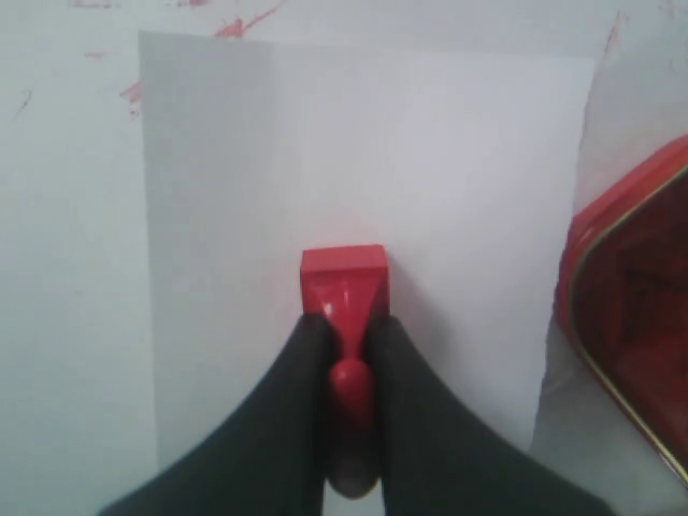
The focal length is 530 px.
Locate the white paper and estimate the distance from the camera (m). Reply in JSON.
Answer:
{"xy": [355, 161], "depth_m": 0.163}

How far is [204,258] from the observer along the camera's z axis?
6.67 inches

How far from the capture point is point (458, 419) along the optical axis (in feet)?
0.250

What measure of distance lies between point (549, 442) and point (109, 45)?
0.192 meters

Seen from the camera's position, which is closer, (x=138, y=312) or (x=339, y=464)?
(x=339, y=464)

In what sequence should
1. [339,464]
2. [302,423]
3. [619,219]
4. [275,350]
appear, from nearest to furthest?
[302,423]
[339,464]
[619,219]
[275,350]

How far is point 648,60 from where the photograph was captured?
0.534 feet

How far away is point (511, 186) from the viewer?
0.164 m

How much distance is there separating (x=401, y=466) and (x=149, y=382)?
136 millimetres

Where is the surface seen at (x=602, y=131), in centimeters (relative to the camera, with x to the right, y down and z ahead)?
(8.0, -3.1, 16.5)

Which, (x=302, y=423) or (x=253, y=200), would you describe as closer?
(x=302, y=423)

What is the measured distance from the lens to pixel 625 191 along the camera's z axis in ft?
0.511

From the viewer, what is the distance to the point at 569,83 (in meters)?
0.163

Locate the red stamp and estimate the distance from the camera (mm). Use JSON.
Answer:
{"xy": [344, 282], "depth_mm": 113}

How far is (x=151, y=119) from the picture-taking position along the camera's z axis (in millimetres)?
164

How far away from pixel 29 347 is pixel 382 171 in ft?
0.427

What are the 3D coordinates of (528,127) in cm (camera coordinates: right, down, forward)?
(5.7, -3.2, 16.3)

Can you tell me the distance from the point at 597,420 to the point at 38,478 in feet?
0.629

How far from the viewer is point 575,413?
18.0 cm
